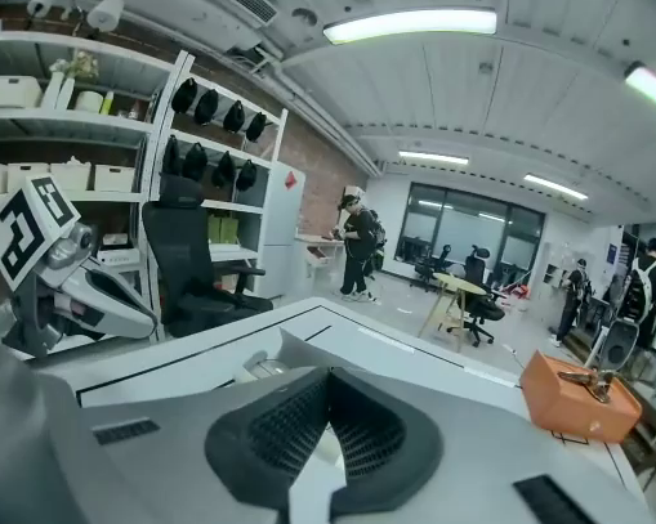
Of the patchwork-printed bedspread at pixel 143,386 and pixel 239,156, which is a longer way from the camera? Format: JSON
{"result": null}
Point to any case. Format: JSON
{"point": [260, 366]}
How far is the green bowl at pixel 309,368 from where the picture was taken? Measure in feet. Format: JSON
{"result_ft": null}
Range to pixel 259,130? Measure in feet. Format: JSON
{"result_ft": 4.5}
